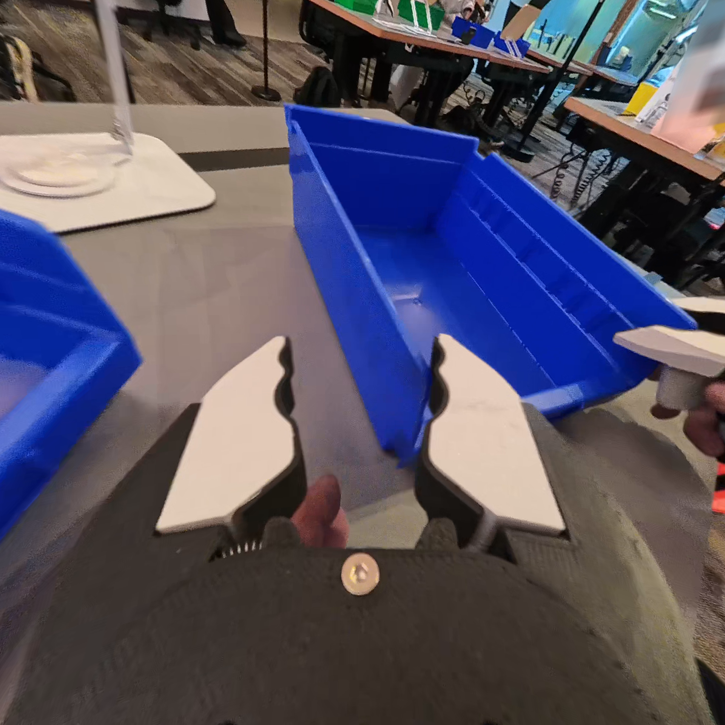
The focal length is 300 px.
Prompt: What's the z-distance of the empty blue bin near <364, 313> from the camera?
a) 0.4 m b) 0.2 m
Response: b) 0.2 m

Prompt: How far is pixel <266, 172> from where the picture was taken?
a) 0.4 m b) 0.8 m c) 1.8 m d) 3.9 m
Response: a) 0.4 m

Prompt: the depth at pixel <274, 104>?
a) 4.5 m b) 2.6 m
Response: b) 2.6 m

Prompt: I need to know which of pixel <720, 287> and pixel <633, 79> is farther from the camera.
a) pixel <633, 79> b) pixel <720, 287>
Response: a) pixel <633, 79>

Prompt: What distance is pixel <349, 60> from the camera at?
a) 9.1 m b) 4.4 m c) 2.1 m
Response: c) 2.1 m

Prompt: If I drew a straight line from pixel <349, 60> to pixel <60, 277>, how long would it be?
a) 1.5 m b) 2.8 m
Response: b) 2.8 m

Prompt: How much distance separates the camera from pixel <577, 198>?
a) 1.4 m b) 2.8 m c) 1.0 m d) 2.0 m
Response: b) 2.8 m

